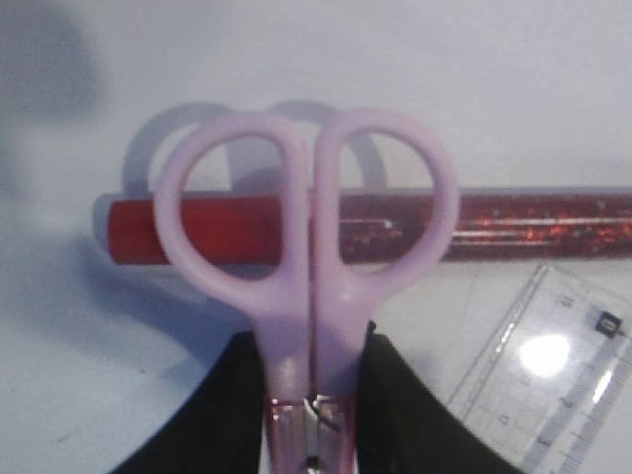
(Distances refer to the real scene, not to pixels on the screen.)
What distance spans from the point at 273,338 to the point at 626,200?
0.268ft

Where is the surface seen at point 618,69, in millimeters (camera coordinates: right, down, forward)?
(64, -36, 123)

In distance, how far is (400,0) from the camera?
0.114 m

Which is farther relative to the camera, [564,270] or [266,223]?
[564,270]

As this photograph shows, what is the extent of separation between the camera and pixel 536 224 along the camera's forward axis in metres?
0.118

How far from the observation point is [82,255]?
11.4 cm

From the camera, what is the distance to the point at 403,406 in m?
0.089

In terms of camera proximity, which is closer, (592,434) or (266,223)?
(266,223)

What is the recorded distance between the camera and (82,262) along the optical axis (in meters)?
0.114

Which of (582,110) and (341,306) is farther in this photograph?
(582,110)

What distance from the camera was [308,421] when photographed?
0.109m

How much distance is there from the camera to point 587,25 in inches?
4.75

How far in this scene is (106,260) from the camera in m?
0.115

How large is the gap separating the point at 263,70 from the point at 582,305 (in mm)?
87

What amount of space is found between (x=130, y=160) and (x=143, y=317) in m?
0.033

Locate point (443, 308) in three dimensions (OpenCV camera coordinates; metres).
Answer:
(0.028, 0.016, 0.128)

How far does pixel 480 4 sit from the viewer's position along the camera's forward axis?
0.117 metres

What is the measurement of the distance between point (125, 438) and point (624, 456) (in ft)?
0.382

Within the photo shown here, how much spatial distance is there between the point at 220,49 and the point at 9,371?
0.257 ft

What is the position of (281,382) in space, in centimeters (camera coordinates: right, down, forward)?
(-0.6, 2.7, 10.5)

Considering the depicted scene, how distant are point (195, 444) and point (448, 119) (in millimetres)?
81
